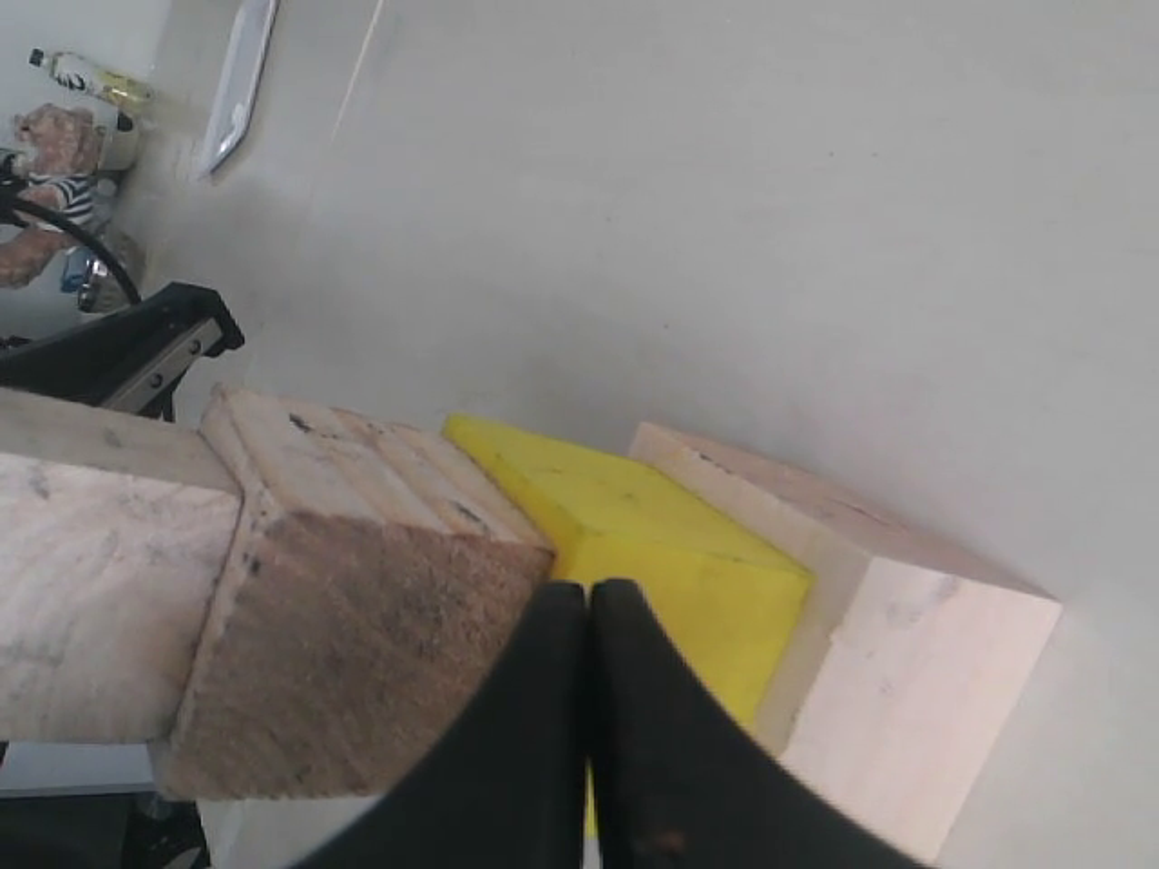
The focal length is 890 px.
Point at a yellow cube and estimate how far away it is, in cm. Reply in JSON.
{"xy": [727, 596], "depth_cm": 16.8}
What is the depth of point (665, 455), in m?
0.22
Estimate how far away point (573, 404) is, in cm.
39.7
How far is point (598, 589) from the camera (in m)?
0.11
